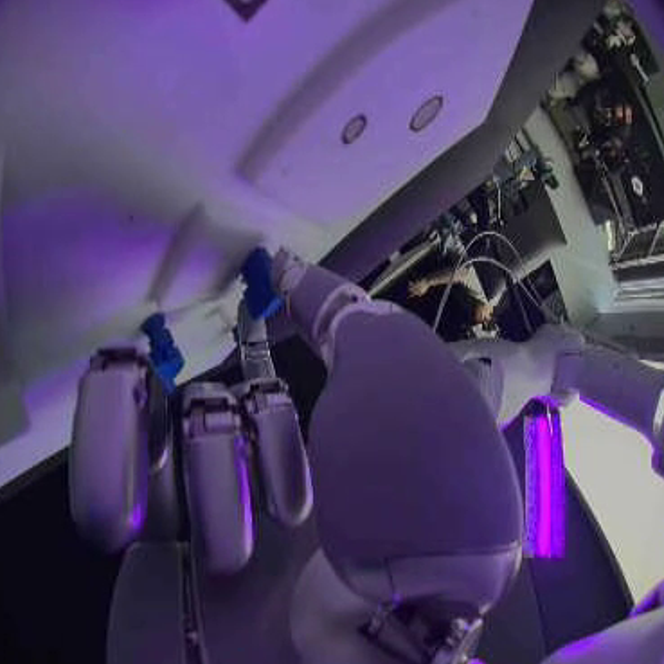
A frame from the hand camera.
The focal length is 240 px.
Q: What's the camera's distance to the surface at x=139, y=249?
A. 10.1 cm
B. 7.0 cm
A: B
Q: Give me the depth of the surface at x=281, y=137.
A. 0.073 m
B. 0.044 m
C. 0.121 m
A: A
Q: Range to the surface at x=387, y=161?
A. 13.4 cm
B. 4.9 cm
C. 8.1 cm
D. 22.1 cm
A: A
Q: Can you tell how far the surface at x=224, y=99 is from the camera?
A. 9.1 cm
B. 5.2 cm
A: B
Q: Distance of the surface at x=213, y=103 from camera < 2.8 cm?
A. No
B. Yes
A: A
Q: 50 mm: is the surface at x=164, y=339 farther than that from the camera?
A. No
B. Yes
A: B
